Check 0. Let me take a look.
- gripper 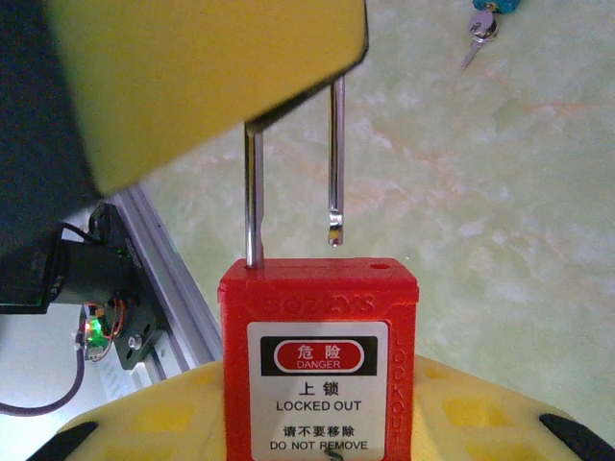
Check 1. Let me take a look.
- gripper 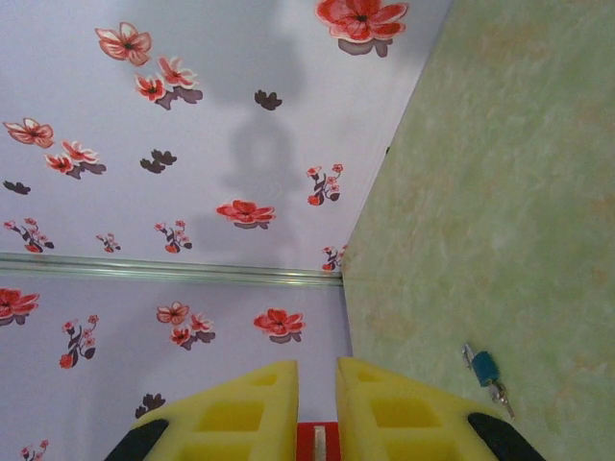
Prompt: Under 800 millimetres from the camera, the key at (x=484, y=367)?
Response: Yes

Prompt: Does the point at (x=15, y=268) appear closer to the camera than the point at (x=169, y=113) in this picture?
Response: No

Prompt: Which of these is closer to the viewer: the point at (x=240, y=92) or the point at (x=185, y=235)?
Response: The point at (x=240, y=92)

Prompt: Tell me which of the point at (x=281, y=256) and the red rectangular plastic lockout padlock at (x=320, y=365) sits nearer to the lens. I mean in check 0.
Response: The red rectangular plastic lockout padlock at (x=320, y=365)

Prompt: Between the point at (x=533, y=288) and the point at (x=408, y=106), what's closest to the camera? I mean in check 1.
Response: The point at (x=533, y=288)

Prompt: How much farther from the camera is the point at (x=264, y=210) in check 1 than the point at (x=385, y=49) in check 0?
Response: 509 millimetres

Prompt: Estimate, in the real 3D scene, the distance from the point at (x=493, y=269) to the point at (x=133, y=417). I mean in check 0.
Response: 179 millimetres

